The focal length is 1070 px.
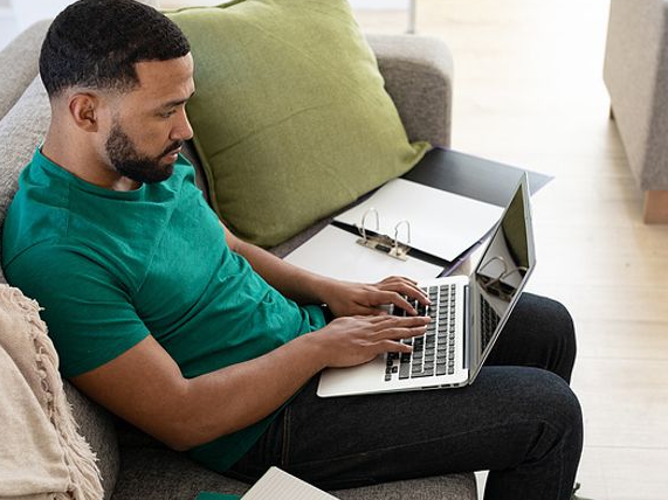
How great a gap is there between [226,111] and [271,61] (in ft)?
0.48

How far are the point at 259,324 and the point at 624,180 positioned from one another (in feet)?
6.04

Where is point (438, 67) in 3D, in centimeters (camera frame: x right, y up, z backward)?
(23, 40, -232)

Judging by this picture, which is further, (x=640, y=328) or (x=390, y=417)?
(x=640, y=328)

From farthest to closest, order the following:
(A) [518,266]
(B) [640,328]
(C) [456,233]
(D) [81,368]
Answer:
(B) [640,328] > (C) [456,233] > (A) [518,266] > (D) [81,368]

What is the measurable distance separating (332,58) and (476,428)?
3.03 ft

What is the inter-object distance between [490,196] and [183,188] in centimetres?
76

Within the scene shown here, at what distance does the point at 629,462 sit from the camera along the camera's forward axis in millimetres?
2089

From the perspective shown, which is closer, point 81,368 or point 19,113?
point 81,368

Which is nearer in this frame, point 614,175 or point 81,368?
point 81,368

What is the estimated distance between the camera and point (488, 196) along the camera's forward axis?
217cm

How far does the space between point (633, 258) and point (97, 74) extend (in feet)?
5.77

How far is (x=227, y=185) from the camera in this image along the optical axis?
2.03 m

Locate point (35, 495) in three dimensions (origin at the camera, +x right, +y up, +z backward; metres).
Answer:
(-0.34, -0.28, -1.25)

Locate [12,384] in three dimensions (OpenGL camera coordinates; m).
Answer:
(-0.38, -0.16, -1.28)

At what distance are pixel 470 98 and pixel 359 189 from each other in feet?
5.35

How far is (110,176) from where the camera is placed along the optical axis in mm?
1488

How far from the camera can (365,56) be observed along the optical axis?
2.22 metres

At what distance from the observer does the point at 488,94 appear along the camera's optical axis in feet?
12.2

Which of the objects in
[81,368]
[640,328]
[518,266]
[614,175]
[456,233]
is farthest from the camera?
[614,175]

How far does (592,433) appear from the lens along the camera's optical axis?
7.10 ft

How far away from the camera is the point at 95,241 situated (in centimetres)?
143

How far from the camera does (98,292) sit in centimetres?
138
